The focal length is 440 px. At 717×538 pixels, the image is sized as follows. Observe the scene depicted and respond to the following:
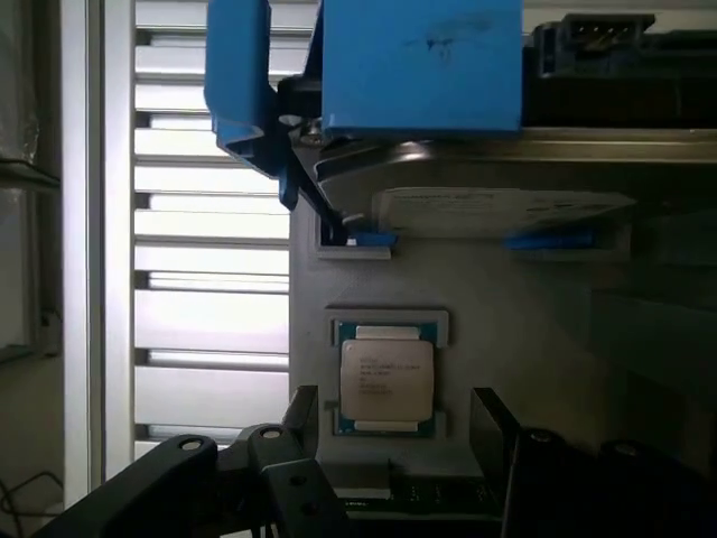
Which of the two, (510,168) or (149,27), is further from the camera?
(149,27)

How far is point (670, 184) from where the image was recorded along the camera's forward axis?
80mm

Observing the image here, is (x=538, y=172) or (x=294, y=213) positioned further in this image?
(x=294, y=213)

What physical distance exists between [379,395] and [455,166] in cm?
14.9

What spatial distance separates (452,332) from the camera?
8.27 inches

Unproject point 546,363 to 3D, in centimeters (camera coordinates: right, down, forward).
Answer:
(9.0, 4.3, 20.9)

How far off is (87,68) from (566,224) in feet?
0.758

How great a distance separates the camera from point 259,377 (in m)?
0.222

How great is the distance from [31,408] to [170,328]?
3.833 feet

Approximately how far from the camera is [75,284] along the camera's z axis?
221mm

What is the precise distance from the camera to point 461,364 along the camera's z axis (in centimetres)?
21.1

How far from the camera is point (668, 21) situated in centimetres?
20.6

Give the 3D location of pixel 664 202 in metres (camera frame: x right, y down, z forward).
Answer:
(0.070, -0.016, 0.100)

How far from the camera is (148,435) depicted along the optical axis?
0.228m

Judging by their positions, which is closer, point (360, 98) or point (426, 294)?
point (360, 98)

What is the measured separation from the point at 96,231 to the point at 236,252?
0.074 m

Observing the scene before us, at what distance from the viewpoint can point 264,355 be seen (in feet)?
0.727

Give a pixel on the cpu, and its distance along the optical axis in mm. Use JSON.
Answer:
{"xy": [387, 378], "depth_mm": 200}
